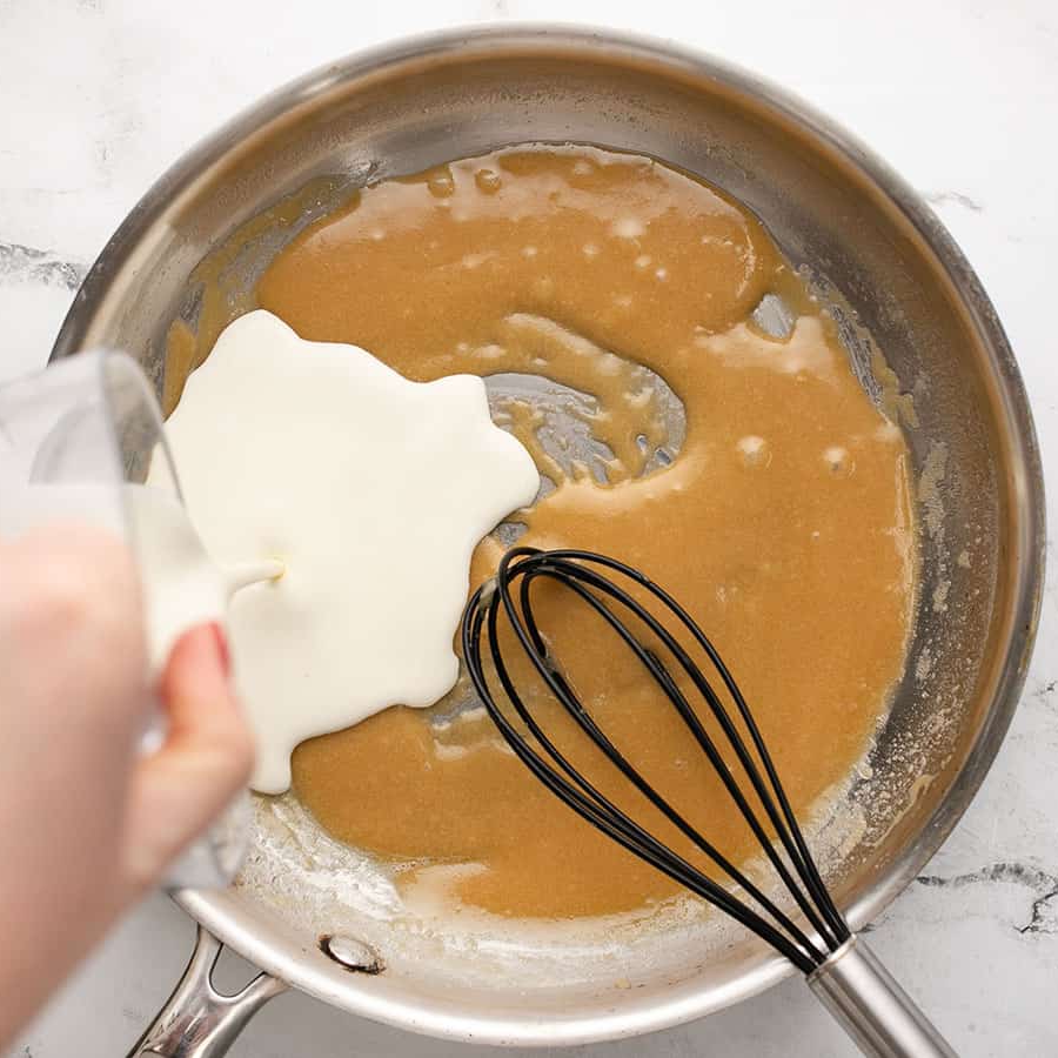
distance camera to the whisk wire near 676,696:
42 cm.
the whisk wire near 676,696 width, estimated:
5 cm.
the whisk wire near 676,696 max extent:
13 cm.
